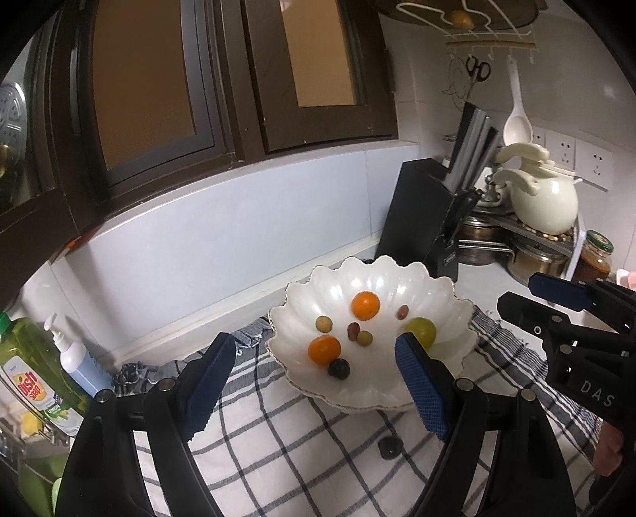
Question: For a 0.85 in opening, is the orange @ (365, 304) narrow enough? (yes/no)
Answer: No

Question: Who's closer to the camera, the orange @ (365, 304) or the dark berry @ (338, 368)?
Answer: Looks like the dark berry.

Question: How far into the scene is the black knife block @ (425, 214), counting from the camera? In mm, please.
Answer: I'd estimate 354 mm.

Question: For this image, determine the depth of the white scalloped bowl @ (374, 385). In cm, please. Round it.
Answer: About 28 cm from the camera.

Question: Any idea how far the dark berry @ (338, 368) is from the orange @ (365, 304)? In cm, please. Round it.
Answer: I get 11 cm.

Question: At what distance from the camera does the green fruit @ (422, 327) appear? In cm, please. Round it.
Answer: About 30 cm.

